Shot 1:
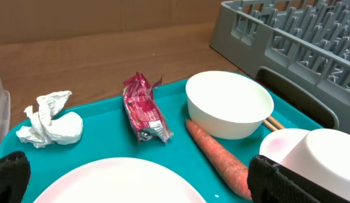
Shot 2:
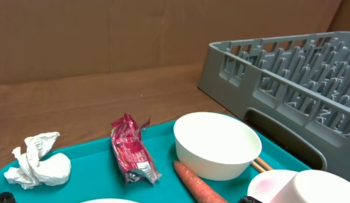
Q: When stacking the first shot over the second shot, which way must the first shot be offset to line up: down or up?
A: down
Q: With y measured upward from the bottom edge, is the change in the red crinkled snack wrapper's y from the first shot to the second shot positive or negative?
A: negative
